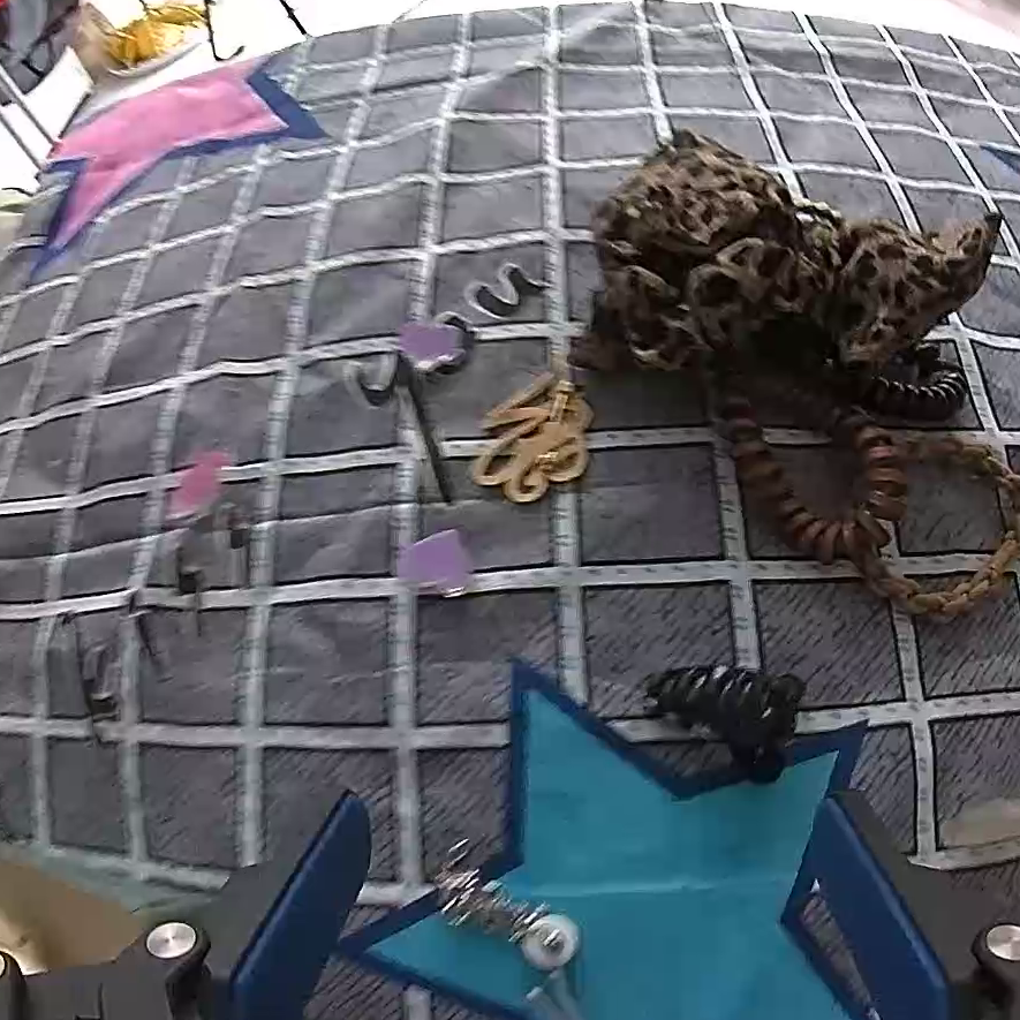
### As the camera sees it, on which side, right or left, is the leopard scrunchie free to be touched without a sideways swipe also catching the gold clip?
right

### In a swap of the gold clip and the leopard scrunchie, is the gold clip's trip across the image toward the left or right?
right

